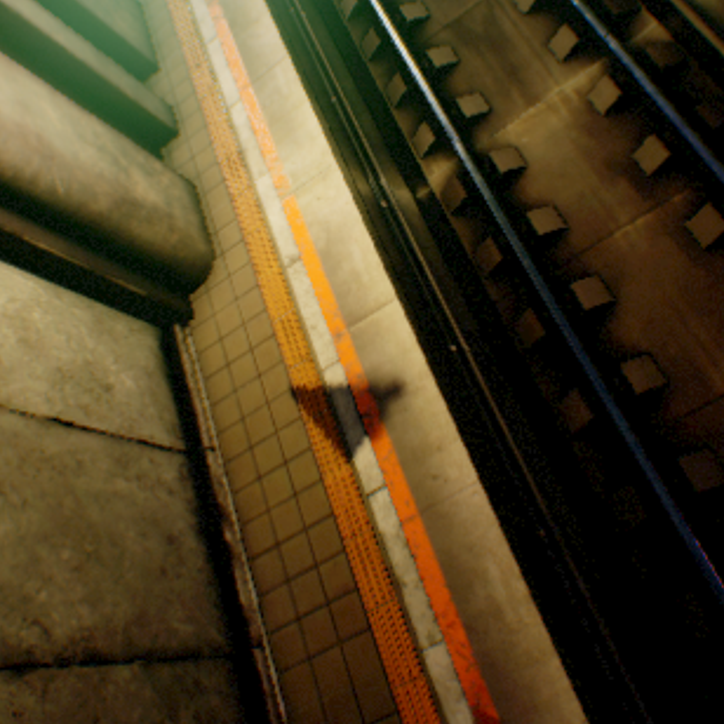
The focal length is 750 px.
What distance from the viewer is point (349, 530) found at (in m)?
7.17

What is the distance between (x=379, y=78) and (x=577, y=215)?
12.2ft

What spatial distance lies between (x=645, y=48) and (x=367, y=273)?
4173 millimetres

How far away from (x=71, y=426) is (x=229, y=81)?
538cm

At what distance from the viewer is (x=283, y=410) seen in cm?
792

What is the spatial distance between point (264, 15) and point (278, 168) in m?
2.60

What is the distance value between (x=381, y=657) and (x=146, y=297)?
4.37 metres

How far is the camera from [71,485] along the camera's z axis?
6.40 meters

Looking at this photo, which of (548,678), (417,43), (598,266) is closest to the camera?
(548,678)

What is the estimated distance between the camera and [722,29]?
7652 millimetres

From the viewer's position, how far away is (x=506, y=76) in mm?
9101

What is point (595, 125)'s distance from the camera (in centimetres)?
833

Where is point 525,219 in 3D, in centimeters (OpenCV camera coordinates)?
(184, -164, 836)

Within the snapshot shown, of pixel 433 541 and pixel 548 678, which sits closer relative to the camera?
pixel 548 678

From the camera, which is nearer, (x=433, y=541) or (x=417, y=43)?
(x=433, y=541)

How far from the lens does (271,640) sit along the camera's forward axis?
730cm

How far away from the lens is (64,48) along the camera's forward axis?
8.32 metres

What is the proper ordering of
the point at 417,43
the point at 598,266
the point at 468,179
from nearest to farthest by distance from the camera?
the point at 598,266 → the point at 468,179 → the point at 417,43

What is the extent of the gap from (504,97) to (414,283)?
2777 mm

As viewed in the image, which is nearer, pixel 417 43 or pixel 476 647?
pixel 476 647

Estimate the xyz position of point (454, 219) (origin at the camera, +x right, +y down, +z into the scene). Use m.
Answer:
(1.12, -1.75, 8.94)

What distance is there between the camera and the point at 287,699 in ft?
23.2

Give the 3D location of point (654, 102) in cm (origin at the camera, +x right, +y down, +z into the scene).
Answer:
(309, -276, 767)
